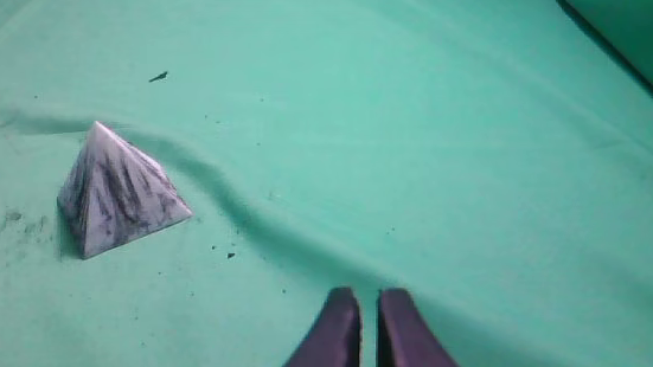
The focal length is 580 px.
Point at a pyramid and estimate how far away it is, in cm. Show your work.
Position in the image: (115, 195)
Opposite edges: (86, 136), (137, 238)
Span in pixels = sqrt((137 - 86)**2 + (238 - 136)**2) = 114 px
Real span ~ 6.2 cm
Distance = focal length * real span / span in pixels = 580 * 6.2 / 114 = 31.5 cm
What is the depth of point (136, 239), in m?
0.33
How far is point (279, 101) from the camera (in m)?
0.44
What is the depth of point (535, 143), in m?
0.40
